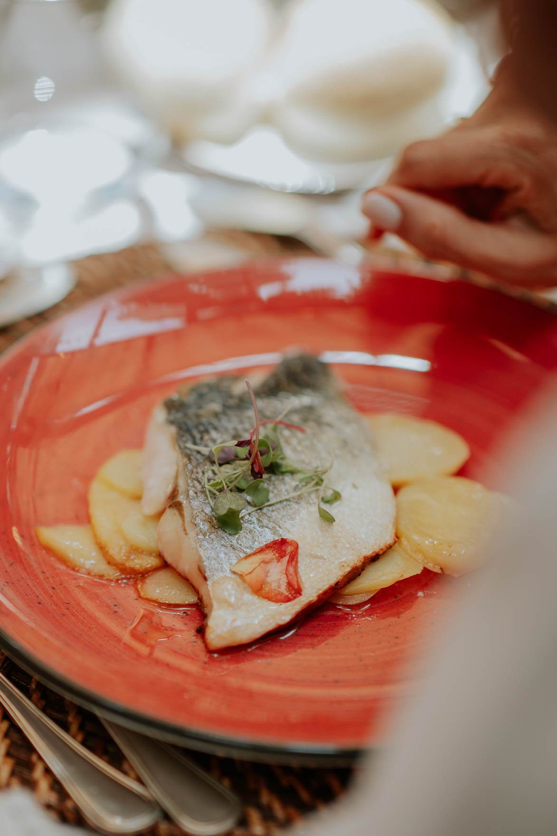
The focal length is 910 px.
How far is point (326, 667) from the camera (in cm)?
34.5
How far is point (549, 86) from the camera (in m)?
0.421
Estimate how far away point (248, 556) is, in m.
0.367
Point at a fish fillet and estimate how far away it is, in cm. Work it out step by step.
Position in the image: (278, 520)
Edge pixels: (243, 643), (288, 357)
Span in the image = √((288 - 243)² + (643 - 357)²) = 290 px
Physical span ≈ 12.6 cm
Distance from the camera = focal length × physical span / span in the image = 910 × 12.6 / 290 = 39.5 cm
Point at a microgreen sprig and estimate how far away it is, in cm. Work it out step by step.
Position in the image: (250, 474)
Edge pixels: (203, 474), (329, 471)
Span in the image = √((329 - 203)² + (474 - 471)²) = 126 px
Physical span ≈ 5.4 cm
Distance from the camera = focal length × physical span / span in the image = 910 × 5.4 / 126 = 39.0 cm
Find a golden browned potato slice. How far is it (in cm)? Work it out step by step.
Position in the image: (447, 522)
Edge pixels: (397, 528), (501, 514)
Span in the image = √((501 - 397)² + (528 - 514)²) = 105 px
Physical span ≈ 4.7 cm
Distance from the camera = focal length × physical span / span in the image = 910 × 4.7 / 105 = 40.7 cm
